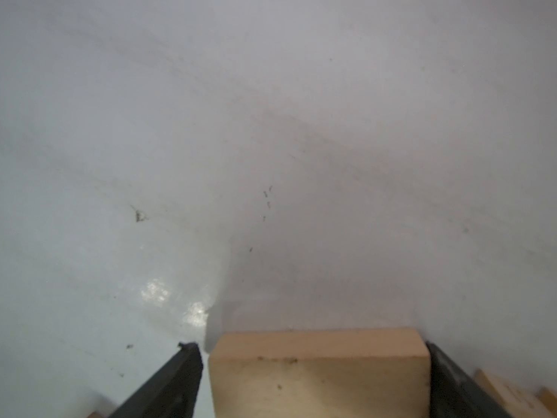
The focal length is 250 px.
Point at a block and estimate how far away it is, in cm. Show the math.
Pixel: (295, 376)
Endpoints: (210, 379), (429, 374)
Size in pixels = √((429 - 210)² + (379 - 374)²) = 219 px
True size ≈ 7.3 cm
Depth = focal length · true size / size in pixels = 250 · 7.3 / 219 = 8.3 cm
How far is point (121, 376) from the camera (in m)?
0.11
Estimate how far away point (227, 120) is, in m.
0.09
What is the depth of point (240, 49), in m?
0.08
